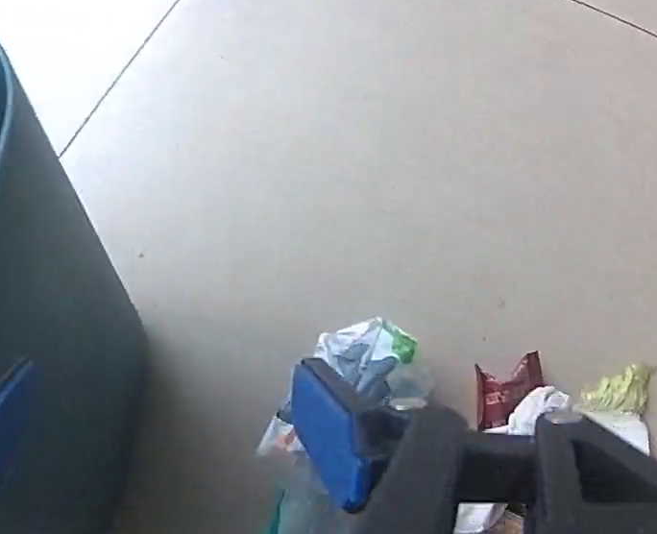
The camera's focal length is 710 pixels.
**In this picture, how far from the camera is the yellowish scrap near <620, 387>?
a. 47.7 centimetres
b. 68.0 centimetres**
a

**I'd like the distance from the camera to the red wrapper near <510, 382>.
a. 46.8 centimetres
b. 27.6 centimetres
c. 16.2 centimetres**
a

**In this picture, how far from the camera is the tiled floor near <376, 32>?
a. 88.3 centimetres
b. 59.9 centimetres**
b

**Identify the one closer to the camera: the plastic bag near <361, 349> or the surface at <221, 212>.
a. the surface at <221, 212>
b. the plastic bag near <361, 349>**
b

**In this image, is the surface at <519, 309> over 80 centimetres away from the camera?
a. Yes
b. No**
b

